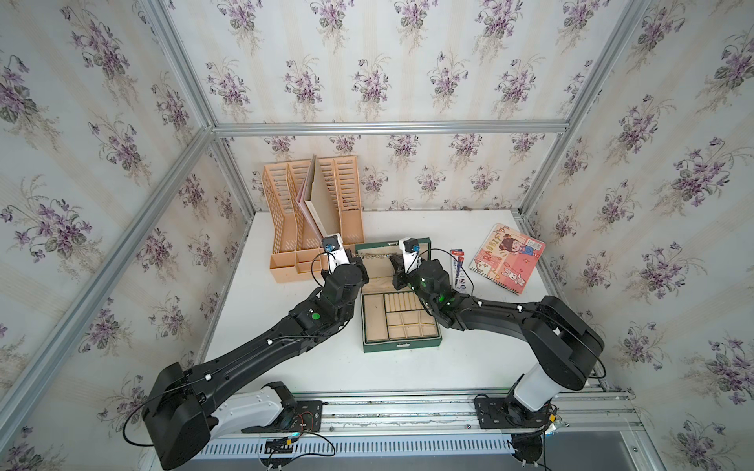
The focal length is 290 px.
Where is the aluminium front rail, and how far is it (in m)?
(366, 413), 0.762 m
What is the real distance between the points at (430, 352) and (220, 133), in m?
0.976
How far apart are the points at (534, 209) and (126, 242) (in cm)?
136.3
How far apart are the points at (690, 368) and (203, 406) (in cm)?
96.7
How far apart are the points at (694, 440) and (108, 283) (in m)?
1.273
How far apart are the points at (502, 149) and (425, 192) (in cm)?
32.9
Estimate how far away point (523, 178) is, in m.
1.165
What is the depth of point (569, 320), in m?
0.485
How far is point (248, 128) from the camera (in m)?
0.962
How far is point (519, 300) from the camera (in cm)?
97.3
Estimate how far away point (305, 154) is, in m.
1.054
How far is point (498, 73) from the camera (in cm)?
86.8
